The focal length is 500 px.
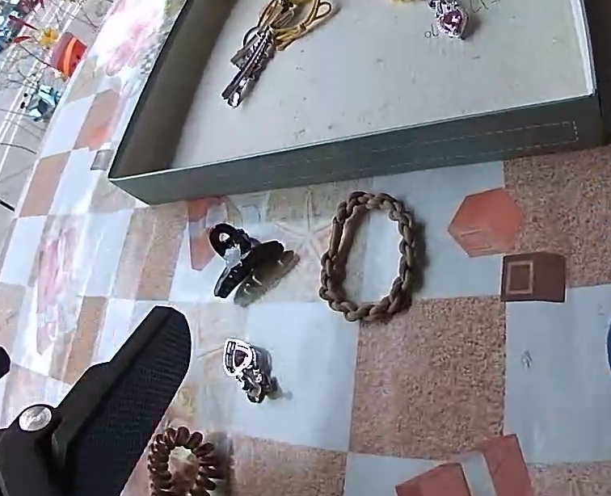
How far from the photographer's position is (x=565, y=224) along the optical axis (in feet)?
0.59

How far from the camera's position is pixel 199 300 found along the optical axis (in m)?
0.28

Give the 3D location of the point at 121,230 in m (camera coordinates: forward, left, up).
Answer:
(0.346, 0.134, 0.009)

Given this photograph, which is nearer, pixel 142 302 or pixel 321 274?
pixel 321 274

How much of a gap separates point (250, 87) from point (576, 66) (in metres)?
0.21

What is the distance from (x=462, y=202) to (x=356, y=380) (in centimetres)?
9.1

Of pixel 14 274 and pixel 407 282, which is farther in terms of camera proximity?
pixel 14 274

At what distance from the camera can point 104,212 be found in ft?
1.20

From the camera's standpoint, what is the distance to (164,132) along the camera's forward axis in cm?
35.0

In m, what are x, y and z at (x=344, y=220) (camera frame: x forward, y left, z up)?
(0.234, -0.018, 0.013)

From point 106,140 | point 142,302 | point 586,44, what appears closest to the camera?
point 586,44

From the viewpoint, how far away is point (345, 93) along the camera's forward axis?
0.877ft

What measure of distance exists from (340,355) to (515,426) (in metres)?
0.08

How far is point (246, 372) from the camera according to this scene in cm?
23.4

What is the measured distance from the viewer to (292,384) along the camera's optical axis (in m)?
0.22

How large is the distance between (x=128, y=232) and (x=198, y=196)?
7.4cm

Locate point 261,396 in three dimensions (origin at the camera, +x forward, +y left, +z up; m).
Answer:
(0.228, 0.022, -0.070)

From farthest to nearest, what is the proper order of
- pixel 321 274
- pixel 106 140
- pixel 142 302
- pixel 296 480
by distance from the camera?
pixel 106 140 > pixel 142 302 > pixel 321 274 > pixel 296 480

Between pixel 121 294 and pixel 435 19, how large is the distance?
0.858 ft

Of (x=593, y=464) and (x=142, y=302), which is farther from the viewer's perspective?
(x=142, y=302)

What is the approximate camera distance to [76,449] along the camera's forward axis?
7.5 cm

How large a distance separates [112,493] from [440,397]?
0.14 meters

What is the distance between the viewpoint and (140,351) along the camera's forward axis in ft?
0.32
